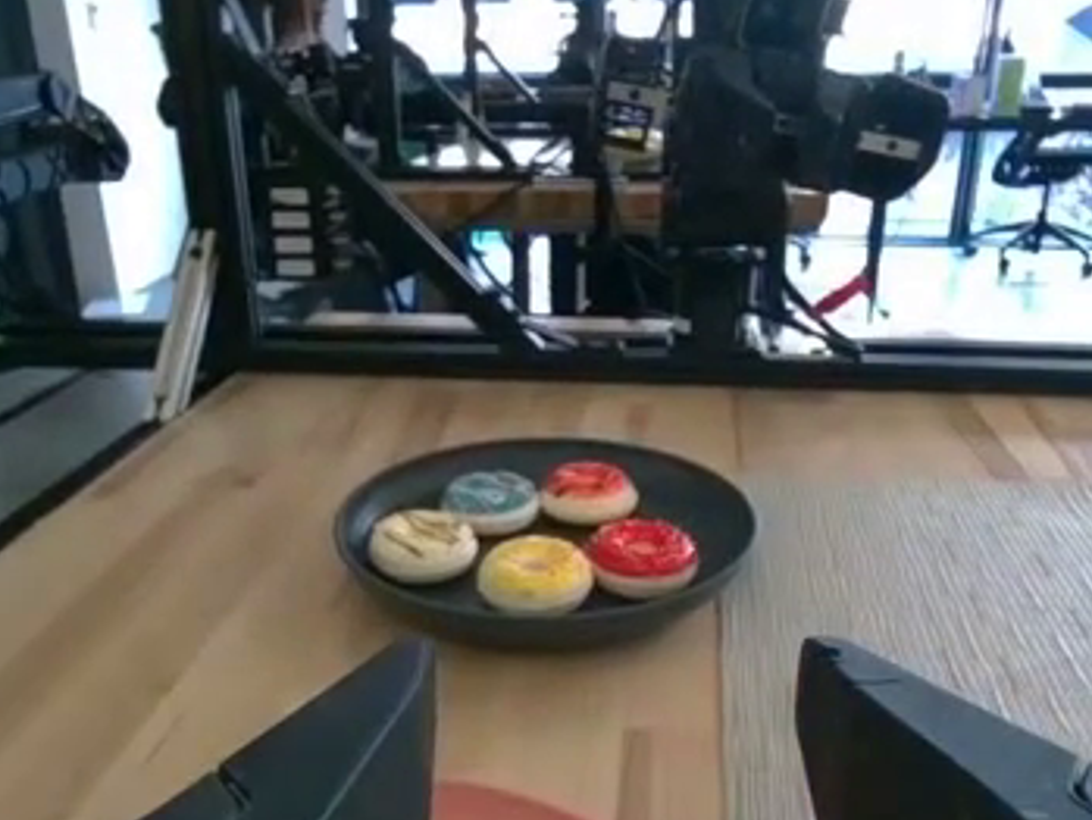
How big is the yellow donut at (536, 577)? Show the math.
Physical size ≈ 4.8 cm
Edges: (480, 575), (592, 575)
Size in the image = 592 - 480 = 112 px
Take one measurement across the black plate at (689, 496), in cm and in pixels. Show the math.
Physical size ≈ 18.8 cm
Edges: (336, 544), (749, 544)
Size in the image = 749 - 336 = 413 px
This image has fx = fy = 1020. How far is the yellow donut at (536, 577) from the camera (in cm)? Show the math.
Distance from the camera = focal length · physical size / size in the image = 1020 · 4.8 / 112 = 43.7 cm
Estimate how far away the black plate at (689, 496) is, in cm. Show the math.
Distance from the camera = focal length · physical size / size in the image = 1020 · 18.8 / 413 = 46.4 cm
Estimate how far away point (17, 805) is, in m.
0.334
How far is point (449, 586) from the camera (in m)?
0.454
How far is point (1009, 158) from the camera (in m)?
4.263
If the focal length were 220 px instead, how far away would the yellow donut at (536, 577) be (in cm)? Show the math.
Distance from the camera = focal length · physical size / size in the image = 220 · 4.8 / 112 = 9.4 cm
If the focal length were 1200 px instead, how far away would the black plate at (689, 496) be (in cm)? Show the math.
Distance from the camera = focal length · physical size / size in the image = 1200 · 18.8 / 413 = 54.6 cm
